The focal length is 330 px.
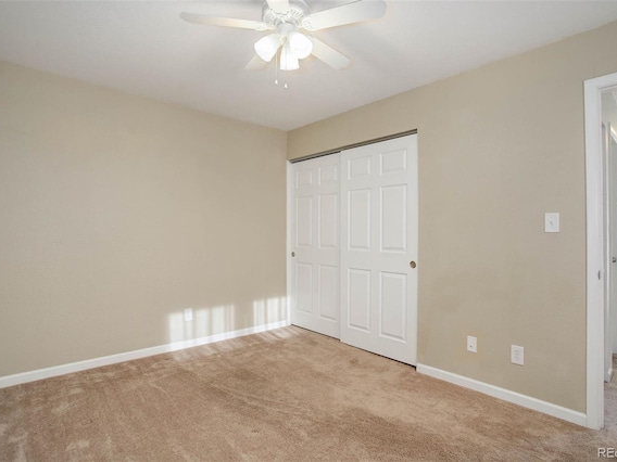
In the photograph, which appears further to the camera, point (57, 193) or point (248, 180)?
point (248, 180)

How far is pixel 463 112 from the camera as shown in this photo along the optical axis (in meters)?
2.58

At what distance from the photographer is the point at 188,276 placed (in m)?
3.48

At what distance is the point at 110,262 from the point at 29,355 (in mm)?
885

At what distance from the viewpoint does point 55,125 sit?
281 cm

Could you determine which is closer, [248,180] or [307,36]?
[307,36]

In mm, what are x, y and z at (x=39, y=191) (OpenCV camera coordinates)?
(-2175, -322, 2748)

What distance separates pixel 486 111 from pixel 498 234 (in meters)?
0.95

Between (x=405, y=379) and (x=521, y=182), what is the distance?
176 cm

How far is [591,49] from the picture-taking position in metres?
1.98

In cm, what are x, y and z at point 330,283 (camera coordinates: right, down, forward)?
(27, 62, 382)

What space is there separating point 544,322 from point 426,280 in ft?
2.90

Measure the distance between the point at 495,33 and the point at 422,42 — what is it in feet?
1.48

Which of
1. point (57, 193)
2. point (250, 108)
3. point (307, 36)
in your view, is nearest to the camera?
point (307, 36)

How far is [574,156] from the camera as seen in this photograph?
204cm

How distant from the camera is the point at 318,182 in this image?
3.96 meters

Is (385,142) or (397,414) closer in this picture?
(397,414)

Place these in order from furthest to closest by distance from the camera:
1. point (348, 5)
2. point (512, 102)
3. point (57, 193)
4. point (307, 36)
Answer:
point (57, 193) > point (512, 102) > point (307, 36) > point (348, 5)

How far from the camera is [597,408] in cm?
194

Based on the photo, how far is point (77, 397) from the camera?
2427 mm

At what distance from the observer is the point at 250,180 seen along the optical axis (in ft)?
13.0

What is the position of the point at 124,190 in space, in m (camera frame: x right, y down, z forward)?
(-1.71, -0.38, 3.12)

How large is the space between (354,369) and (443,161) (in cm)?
195
